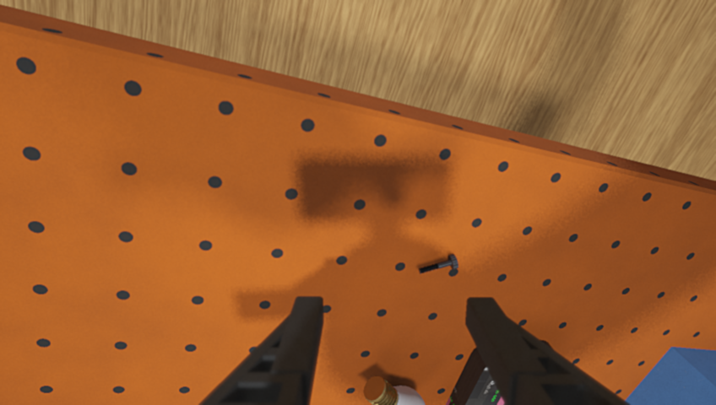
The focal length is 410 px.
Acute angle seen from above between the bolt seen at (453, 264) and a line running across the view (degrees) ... 10
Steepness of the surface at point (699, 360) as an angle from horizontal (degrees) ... 90
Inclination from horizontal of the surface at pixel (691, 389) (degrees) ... 90
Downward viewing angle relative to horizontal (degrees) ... 58
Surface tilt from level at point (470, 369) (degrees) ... 90
